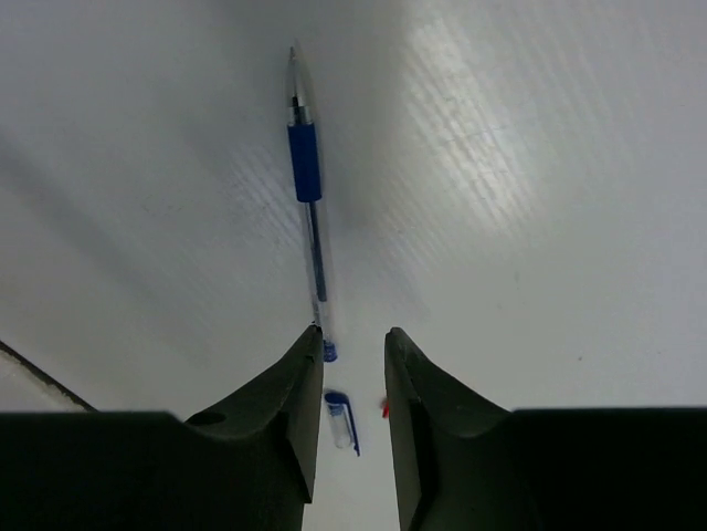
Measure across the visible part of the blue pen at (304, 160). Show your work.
True size ~ 14.1 cm
Edges: (292, 47), (327, 361)
Size in the image = sqrt((327 - 292)**2 + (361 - 47)**2) = 316 px
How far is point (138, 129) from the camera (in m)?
0.166
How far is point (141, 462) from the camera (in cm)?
3.2
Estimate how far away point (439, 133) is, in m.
0.166
